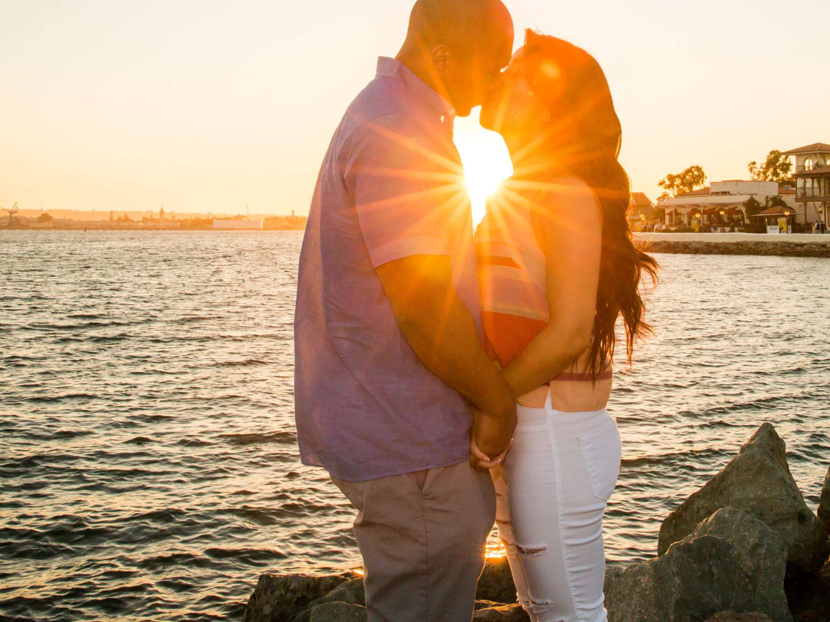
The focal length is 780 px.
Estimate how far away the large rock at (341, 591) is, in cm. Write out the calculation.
Edges: (322, 599), (364, 599)
Actual size: about 29.5 cm
Apparent size = 364 - 322 = 42 px
Distance from the camera = focal length * actual size / apparent size = 780 * 29.5 / 42 = 547.9 cm
